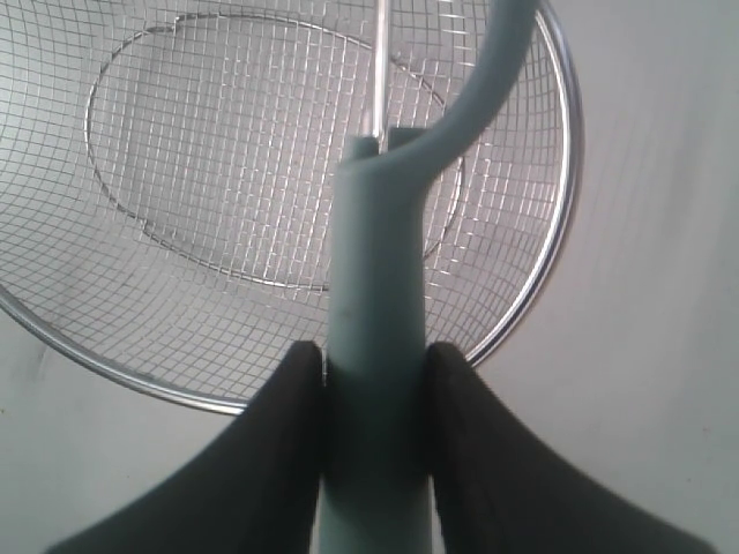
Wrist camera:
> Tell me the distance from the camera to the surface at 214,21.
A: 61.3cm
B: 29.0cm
B
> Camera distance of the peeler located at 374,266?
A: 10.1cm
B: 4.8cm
A
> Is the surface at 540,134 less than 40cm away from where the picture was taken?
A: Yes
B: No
A
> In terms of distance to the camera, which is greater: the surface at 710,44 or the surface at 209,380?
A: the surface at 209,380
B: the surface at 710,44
A
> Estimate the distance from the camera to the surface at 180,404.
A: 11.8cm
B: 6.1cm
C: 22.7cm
C
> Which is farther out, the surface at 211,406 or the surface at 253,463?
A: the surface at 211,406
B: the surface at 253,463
A
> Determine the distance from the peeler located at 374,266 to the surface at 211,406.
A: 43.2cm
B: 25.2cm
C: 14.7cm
C
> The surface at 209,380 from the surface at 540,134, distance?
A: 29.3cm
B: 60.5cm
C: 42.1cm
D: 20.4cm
D
